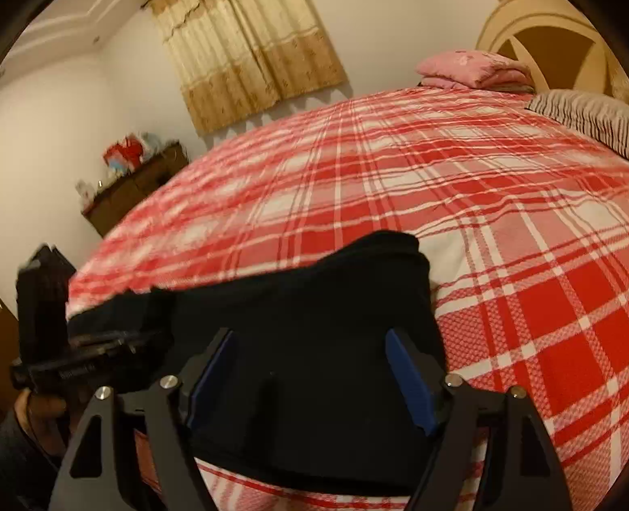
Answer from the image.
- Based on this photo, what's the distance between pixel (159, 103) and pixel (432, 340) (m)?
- 3.070 m.
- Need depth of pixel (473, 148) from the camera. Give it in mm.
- 297 mm.
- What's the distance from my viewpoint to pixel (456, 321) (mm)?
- 113 mm.
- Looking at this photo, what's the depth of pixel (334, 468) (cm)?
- 8.0 cm.
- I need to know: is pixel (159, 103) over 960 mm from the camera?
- Yes.
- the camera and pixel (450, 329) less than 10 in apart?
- Yes.
